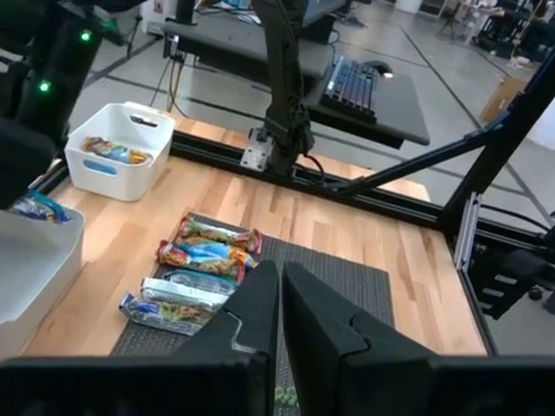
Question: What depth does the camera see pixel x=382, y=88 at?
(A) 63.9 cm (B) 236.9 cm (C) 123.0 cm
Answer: (C)

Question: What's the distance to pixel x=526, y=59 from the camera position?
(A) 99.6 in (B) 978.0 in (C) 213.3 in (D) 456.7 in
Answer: (C)

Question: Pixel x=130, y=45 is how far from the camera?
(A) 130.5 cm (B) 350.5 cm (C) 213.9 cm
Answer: (B)

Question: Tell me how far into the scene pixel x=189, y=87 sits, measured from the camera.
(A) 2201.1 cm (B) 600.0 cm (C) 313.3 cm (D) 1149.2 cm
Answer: (C)

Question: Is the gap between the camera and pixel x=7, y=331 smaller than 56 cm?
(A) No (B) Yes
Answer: (B)

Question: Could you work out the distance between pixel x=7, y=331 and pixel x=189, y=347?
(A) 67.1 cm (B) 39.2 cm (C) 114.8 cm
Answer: (B)

